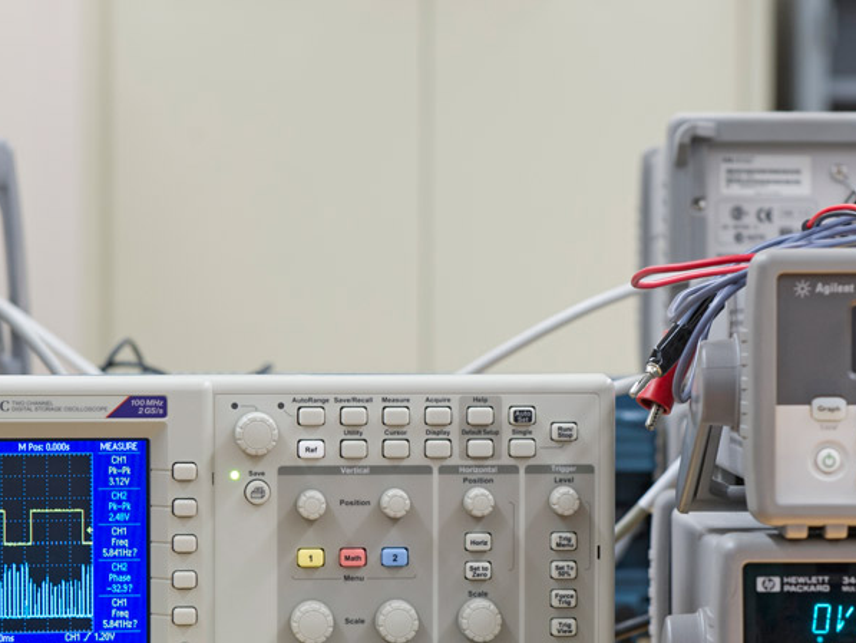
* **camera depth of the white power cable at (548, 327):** 1.110 m
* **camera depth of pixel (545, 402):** 0.841 m
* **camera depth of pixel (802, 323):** 0.732 m
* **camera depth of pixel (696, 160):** 1.131 m
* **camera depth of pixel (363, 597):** 0.842 m
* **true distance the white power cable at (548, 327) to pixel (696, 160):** 0.132 m
